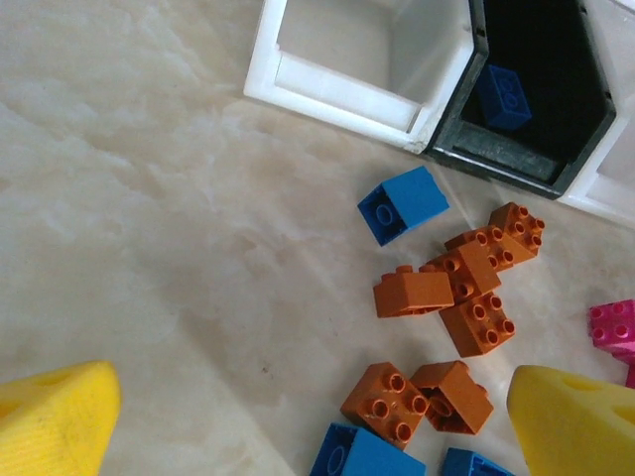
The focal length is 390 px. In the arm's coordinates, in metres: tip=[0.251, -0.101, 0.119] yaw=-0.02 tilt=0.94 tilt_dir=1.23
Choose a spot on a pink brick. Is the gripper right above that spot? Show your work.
Pink brick: pixel (611, 321)
Going straight down, the gripper lands at: (224, 397)
Offset right in the image ≈ 0.271 m
Offset up in the image ≈ 0.054 m
Image right, in the arm's axes = (cos(yaw), sin(yaw)) = (cos(-0.02), sin(-0.02)) = (1.000, -0.020)
Image up, in the arm's axes = (-sin(yaw), cos(yaw)) = (0.020, 1.000)
Move = offset right × image right + offset up × image up = 0.271 × (1.000, -0.020) + 0.054 × (0.020, 1.000) = (0.272, 0.049) m
New position = tip + move = (0.251, -0.101) + (0.272, 0.049) = (0.523, -0.052) m
Length of the move = √(0.272² + 0.049²) = 0.276 m
Lined up (within 0.02 m)? 0.276 ≥ 0.02, so no
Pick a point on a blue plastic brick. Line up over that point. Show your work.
Blue plastic brick: pixel (409, 198)
Going straight down, the gripper lands at: (224, 397)
Offset right in the image ≈ 0.092 m
Offset up in the image ≈ 0.111 m
Image right, in the arm's axes = (cos(yaw), sin(yaw)) = (cos(-0.02), sin(-0.02)) = (1.000, -0.020)
Image up, in the arm's axes = (-sin(yaw), cos(yaw)) = (0.020, 1.000)
Move = offset right × image right + offset up × image up = 0.092 × (1.000, -0.020) + 0.111 × (0.020, 1.000) = (0.094, 0.109) m
New position = tip + move = (0.251, -0.101) + (0.094, 0.109) = (0.345, 0.008) m
Length of the move = √(0.094² + 0.109²) = 0.144 m
Lined up already (within 0.02 m)? 0.144 ≥ 0.02, so no
